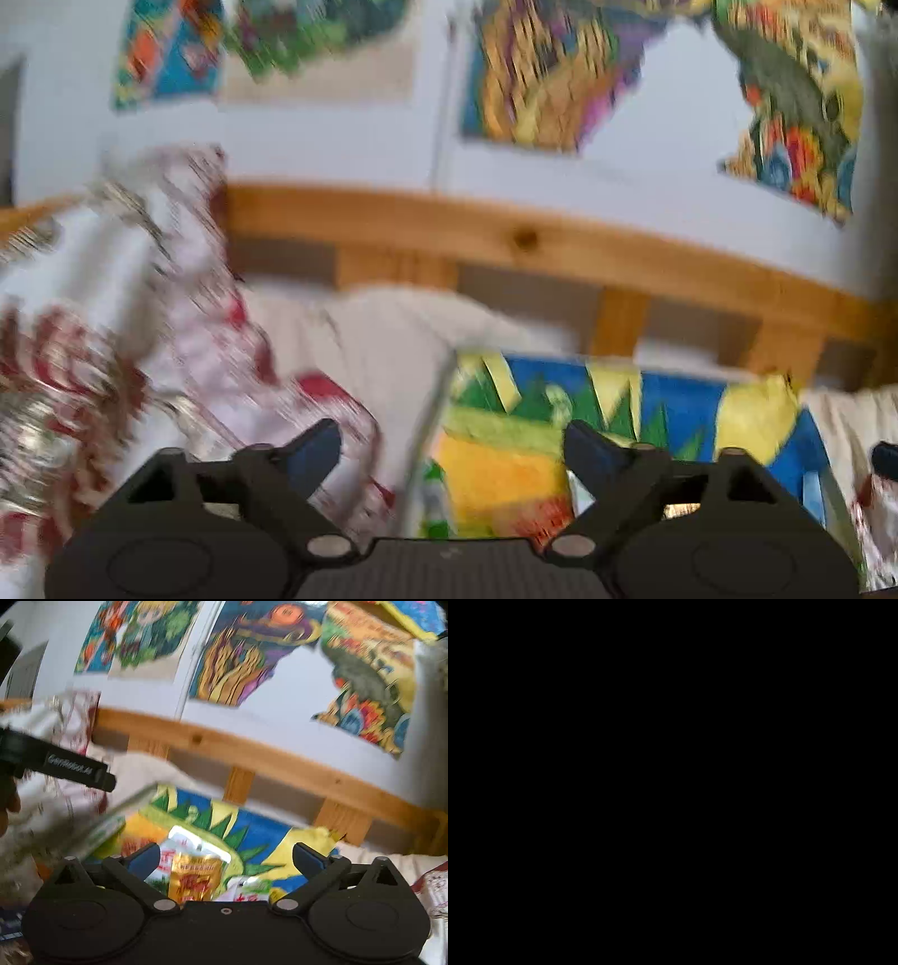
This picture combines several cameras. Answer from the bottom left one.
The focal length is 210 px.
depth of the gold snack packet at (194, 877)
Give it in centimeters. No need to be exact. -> 23 centimeters
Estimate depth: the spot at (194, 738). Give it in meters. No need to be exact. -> 0.40 meters
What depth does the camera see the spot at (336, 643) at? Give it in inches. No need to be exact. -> 13 inches
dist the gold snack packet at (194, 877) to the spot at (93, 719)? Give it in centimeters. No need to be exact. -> 47 centimeters
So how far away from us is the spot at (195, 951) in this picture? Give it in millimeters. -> 38 millimeters
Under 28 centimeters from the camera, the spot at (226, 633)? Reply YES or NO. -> NO
